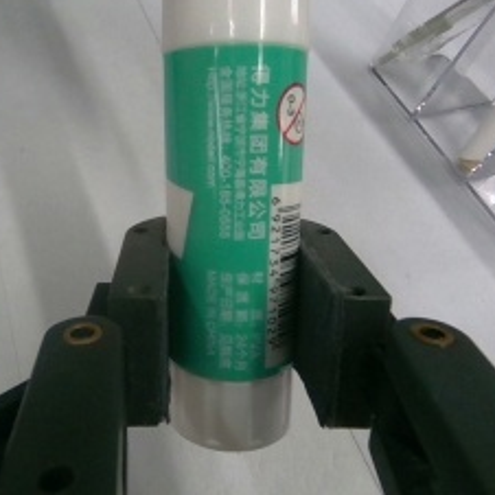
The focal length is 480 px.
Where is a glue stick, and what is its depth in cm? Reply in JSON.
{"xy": [235, 9], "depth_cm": 7.3}
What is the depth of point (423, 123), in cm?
23.0
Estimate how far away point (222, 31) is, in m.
0.074
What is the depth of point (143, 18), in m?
0.246
